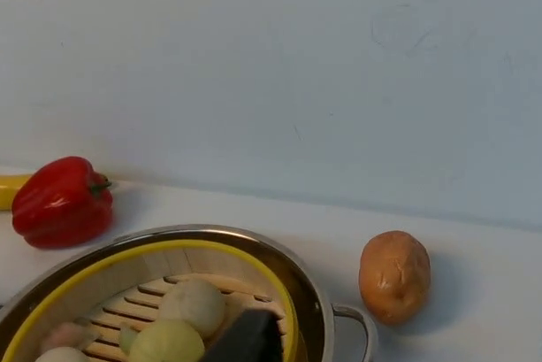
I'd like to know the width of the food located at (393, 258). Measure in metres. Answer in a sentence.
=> The food located at (393, 258) measures 0.062 metres across.
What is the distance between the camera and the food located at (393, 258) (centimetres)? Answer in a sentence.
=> The food located at (393, 258) lies at roughly 68.9 centimetres from the camera.
